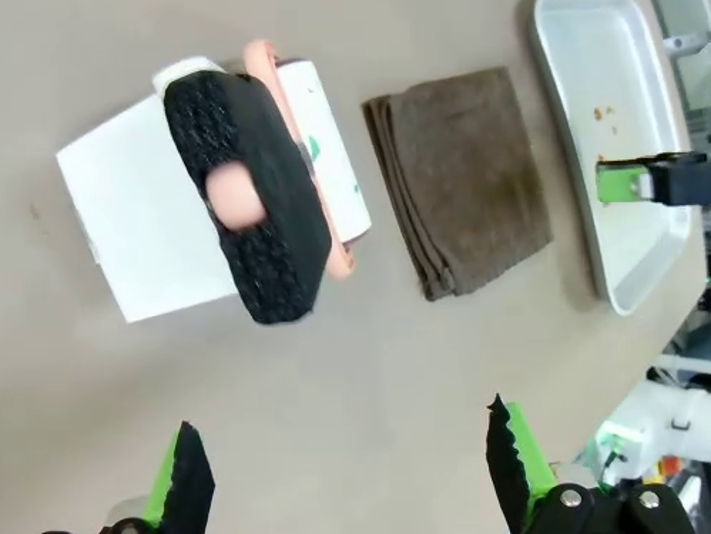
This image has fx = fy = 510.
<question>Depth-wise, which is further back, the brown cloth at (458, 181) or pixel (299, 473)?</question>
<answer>brown cloth at (458, 181)</answer>
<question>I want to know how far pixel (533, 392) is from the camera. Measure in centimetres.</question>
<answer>48.0</answer>
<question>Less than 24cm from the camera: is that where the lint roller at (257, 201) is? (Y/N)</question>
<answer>Y</answer>
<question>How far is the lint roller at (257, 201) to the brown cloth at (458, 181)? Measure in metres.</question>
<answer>0.280</answer>
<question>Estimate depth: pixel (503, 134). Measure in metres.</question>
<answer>0.440</answer>
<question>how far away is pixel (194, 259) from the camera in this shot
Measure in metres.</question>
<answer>0.239</answer>
